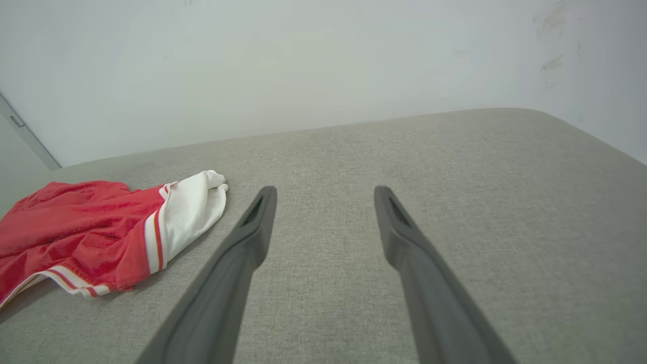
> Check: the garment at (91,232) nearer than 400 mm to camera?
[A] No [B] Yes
B
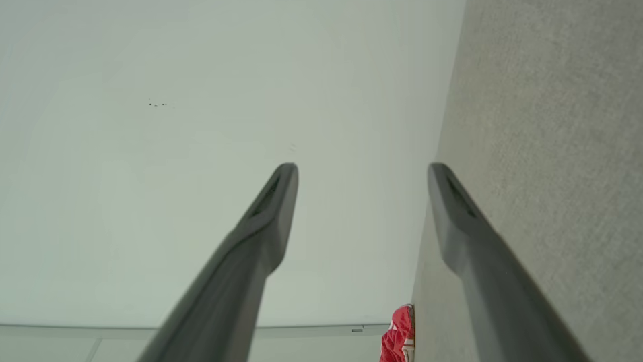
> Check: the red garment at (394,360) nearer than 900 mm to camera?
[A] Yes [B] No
A
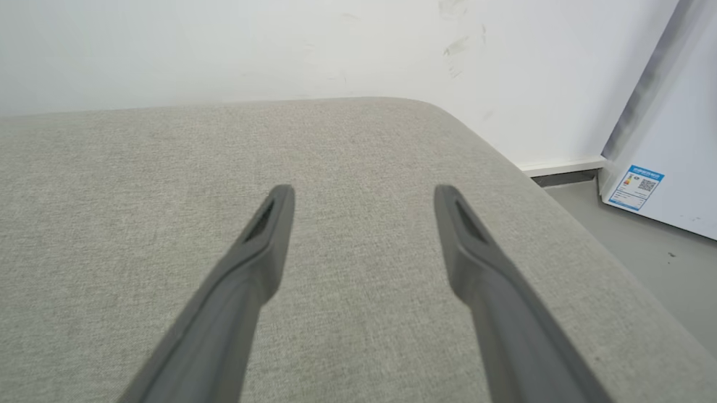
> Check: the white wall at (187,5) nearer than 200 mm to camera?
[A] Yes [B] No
B
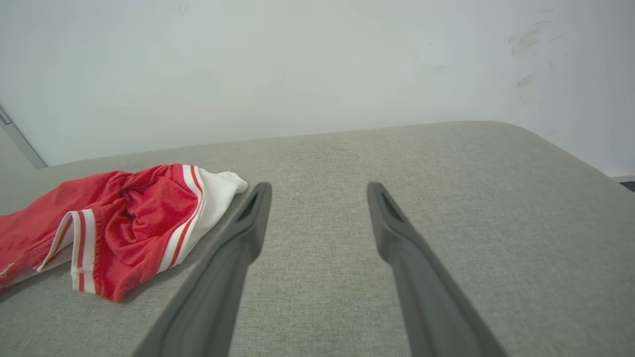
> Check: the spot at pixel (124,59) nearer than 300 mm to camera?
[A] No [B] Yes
A
